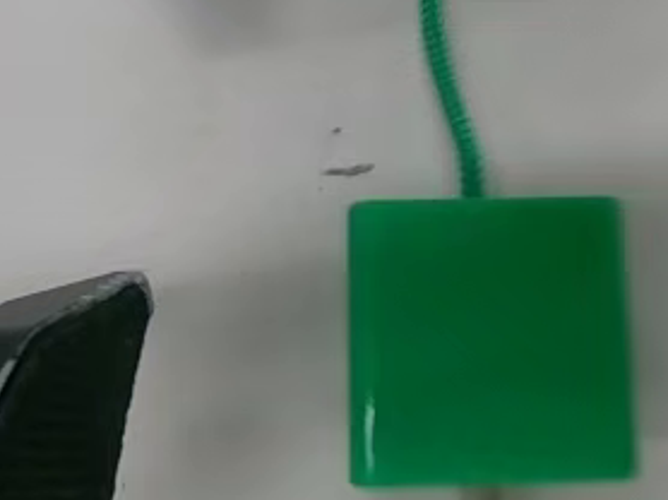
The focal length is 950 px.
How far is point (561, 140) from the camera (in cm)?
12.1
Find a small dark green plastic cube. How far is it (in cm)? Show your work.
Position in the image: (486, 304)
Opposite edges: (489, 201), (494, 485)
Size in the image = √((494 - 489)² + (485 - 201)²) = 284 px
Physical size ≈ 2.8 cm
Depth = focal length · physical size / size in the image = 950 · 2.8 / 284 = 9.4 cm
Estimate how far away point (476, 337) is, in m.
0.094
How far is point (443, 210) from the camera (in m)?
0.096
